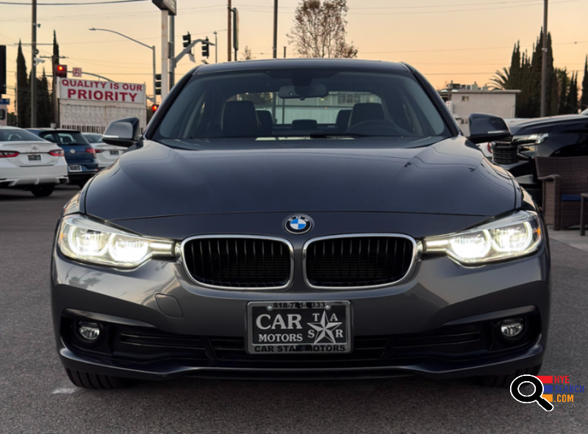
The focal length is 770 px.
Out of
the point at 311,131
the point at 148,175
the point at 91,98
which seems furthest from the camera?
the point at 91,98

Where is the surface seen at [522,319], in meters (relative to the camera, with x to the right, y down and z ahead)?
(0.84, 0.37, 2.83)

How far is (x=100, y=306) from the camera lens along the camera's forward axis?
2.79 metres

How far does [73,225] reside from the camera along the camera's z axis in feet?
9.69

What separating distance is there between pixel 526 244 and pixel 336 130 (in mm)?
1530

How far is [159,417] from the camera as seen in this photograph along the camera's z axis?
9.91 ft

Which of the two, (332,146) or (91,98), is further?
(91,98)

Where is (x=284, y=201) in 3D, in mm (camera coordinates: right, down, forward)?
(-34, -57, 2861)

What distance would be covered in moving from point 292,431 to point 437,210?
3.21ft

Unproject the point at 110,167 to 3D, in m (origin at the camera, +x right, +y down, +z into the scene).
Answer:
(-0.84, -0.23, 3.54)

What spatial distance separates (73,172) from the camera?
18.5 metres

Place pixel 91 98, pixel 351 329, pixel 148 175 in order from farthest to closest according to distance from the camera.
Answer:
pixel 91 98 > pixel 148 175 > pixel 351 329

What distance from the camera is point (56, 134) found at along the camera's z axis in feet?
61.5

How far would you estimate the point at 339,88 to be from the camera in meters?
4.49

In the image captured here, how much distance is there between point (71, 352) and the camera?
292 cm

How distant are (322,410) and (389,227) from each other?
84 cm

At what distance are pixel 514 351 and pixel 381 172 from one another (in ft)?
2.81

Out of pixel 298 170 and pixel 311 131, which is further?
pixel 311 131

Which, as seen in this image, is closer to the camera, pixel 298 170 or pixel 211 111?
pixel 298 170

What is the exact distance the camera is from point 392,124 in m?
4.20

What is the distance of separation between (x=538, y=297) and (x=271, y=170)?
1134mm

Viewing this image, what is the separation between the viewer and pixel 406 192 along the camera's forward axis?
2.92 meters

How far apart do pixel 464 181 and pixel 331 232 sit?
25.6 inches
